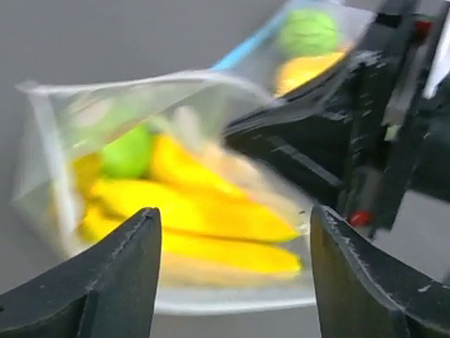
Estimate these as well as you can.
Input: how far till the fingertips are even with the banana at pixel x=217, y=216
I need it in centimetres.
Output: 12.4
Input: Quick check: fingertips to the green fruit at pixel x=309, y=33, along the approach axis, how far, in centimetres?
Output: 37.4
Input: Given the gripper's current pointing direction, how far ahead of the fingertips is the yellow oval fruit at pixel x=298, y=71, in centimetres?
Output: 32.2
Input: How much left-right adjustment before the fingers are lined up with the green fruit at pixel x=309, y=33, in centimetres? Positive means left.
Output: -8.2
Input: The gripper needs to line up with the yellow oval fruit at pixel x=298, y=71; what side-to-side move does that take, in centimetres? Positive means left.
Output: -6.7
